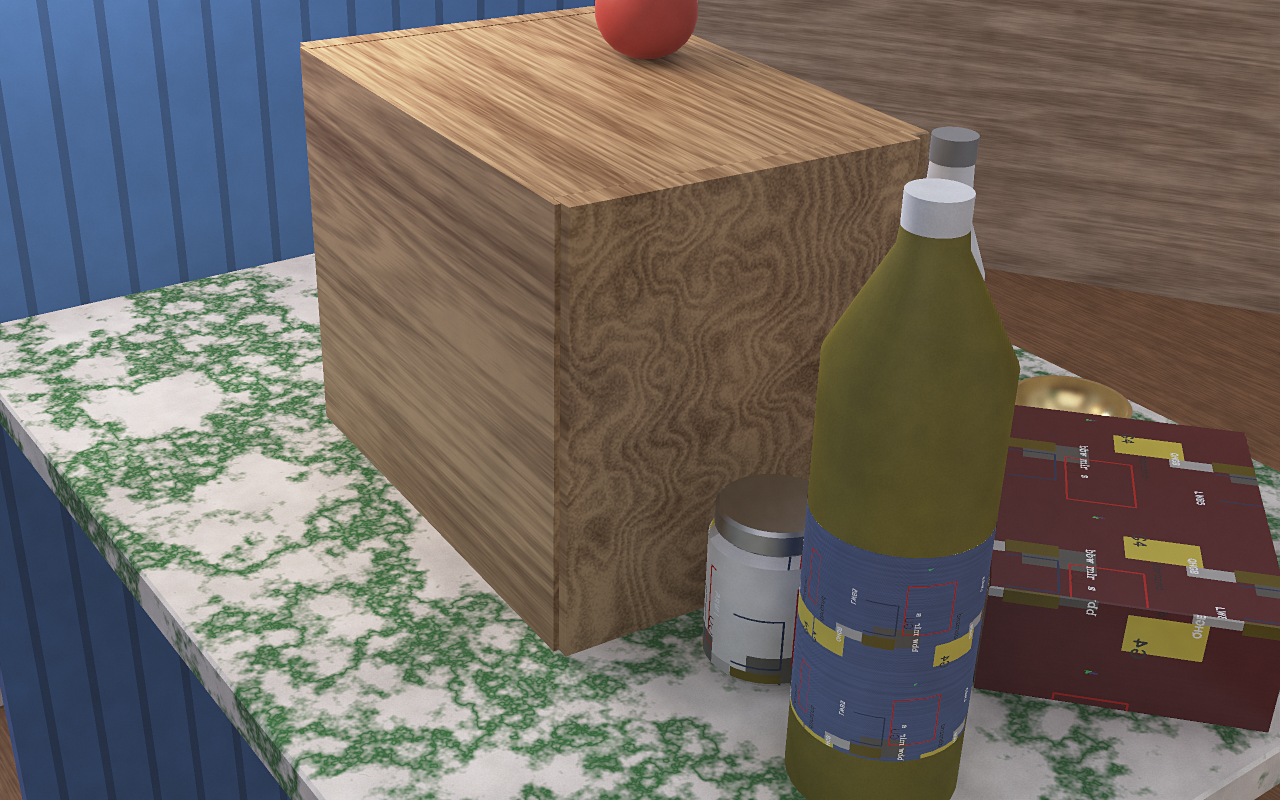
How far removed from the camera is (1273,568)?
34.05 inches

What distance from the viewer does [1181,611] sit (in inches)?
32.53

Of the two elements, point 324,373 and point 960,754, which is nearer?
point 960,754

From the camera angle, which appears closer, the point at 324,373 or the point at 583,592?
the point at 583,592

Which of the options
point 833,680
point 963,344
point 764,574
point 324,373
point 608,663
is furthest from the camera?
point 324,373

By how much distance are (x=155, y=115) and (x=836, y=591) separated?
2.565ft

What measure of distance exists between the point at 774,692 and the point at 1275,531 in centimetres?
38.3

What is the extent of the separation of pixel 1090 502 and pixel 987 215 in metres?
2.517

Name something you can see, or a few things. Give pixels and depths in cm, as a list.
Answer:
- box (1132, 571): 85.9 cm

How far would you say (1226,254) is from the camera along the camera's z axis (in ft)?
10.543

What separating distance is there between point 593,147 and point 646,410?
143mm

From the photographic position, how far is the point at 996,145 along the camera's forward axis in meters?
3.282

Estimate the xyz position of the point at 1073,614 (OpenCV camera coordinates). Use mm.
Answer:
(229, 113, 839)

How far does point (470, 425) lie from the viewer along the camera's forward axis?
0.918 meters

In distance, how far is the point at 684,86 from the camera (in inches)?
37.59

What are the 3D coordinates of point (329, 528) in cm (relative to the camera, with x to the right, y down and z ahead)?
(-19.6, 8.1, 100.0)

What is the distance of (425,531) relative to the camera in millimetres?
1000

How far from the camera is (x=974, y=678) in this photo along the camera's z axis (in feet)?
2.877
